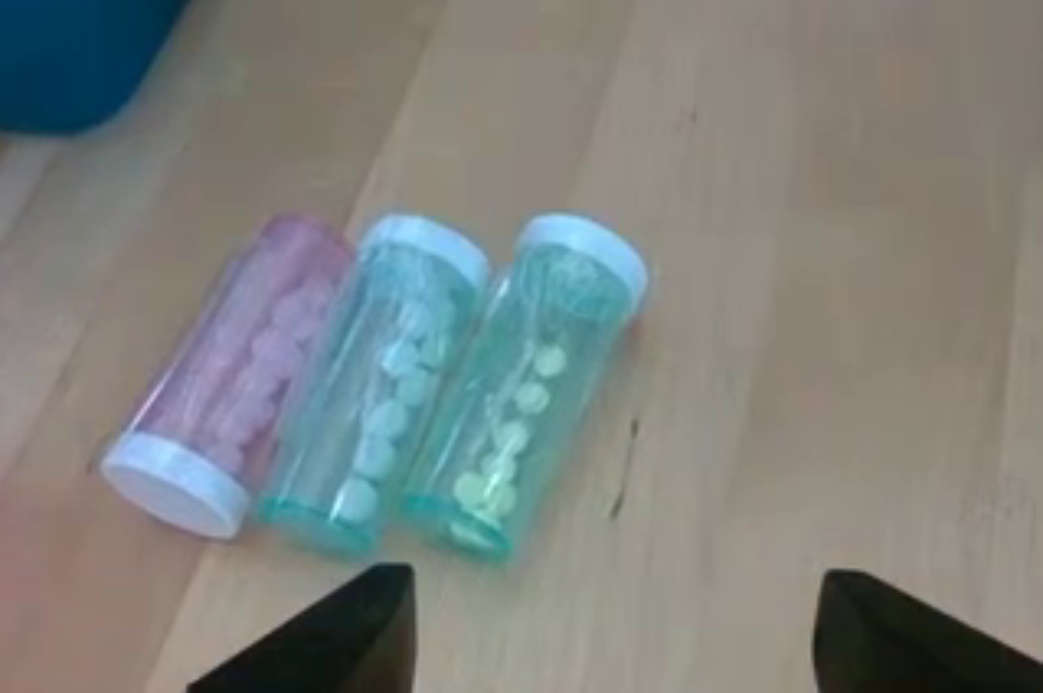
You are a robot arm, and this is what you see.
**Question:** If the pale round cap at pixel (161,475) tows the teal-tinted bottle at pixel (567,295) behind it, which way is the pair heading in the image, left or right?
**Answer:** Left.

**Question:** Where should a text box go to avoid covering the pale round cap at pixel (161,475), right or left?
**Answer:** Right.

